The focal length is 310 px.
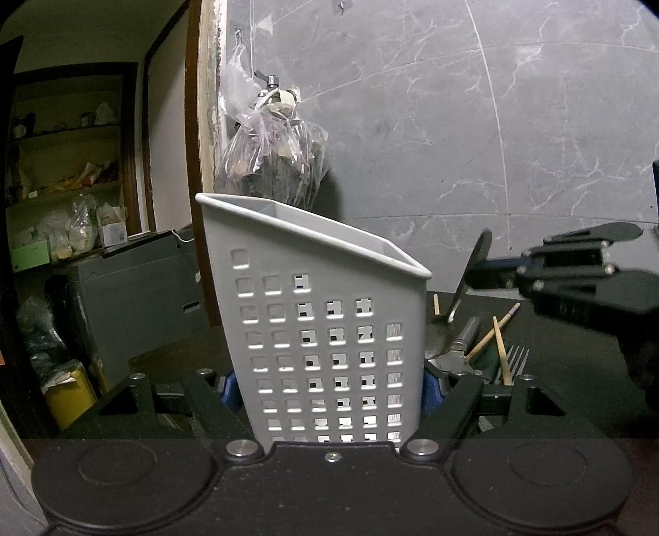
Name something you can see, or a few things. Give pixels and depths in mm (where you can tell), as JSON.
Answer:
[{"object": "spoon", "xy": [482, 247]}, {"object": "fork", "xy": [515, 363]}, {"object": "grey box", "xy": [132, 288], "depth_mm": 888}, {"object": "clear plastic bag", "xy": [272, 164]}, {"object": "white perforated utensil caddy", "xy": [329, 329], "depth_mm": 102}]

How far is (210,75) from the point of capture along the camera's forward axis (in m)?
0.655

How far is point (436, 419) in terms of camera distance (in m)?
0.070

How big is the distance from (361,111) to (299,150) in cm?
17.1

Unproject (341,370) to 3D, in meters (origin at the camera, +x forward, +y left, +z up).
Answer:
(0.106, -0.003, -0.030)

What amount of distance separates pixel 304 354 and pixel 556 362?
0.297 m

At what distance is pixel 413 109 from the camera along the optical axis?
493 millimetres

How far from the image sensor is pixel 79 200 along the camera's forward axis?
4.206 ft

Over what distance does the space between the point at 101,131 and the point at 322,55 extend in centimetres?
157.7

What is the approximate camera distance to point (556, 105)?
32.9cm

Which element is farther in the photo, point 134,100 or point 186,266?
point 134,100

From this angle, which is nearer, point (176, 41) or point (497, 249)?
point (497, 249)

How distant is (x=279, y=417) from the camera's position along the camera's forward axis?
113mm

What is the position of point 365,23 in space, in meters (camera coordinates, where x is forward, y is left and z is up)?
(0.481, -0.074, 0.563)

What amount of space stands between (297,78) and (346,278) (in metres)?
0.743

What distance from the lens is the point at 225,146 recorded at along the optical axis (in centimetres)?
70.1

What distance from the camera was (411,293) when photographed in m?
0.097

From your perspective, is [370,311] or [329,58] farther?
[329,58]
